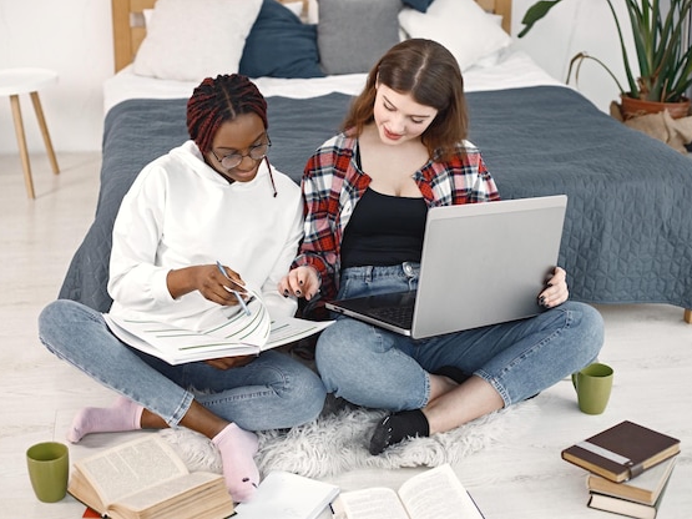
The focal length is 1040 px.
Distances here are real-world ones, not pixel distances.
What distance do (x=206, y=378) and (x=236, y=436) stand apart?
0.60 ft

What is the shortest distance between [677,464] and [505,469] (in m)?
0.36

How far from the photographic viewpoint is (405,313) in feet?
7.06

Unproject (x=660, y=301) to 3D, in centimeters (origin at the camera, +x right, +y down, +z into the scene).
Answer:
(85, 11, 281)

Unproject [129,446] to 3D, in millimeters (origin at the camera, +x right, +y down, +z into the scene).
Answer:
(-416, 357, 1986)

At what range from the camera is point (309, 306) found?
234 cm

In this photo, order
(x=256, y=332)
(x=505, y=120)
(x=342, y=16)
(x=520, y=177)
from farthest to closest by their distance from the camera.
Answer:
(x=342, y=16) → (x=505, y=120) → (x=520, y=177) → (x=256, y=332)

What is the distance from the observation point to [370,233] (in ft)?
7.49

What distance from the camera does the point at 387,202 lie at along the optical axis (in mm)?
2249

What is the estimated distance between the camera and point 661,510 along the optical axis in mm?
1978

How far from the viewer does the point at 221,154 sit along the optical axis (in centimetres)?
208

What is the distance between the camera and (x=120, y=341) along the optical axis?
81.1 inches

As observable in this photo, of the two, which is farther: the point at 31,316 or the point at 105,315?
the point at 31,316

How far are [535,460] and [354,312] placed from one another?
1.59 ft

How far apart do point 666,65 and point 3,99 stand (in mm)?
2709

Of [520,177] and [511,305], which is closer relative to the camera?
[511,305]

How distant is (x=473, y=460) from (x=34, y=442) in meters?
0.92

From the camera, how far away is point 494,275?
83.4 inches

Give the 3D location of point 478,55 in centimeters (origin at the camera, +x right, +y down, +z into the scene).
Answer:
(52, -80, 406)

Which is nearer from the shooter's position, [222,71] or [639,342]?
[639,342]

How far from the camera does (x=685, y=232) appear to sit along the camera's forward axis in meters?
2.76

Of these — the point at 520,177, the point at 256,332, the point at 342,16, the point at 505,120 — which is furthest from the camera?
the point at 342,16

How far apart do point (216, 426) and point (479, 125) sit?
1545 millimetres
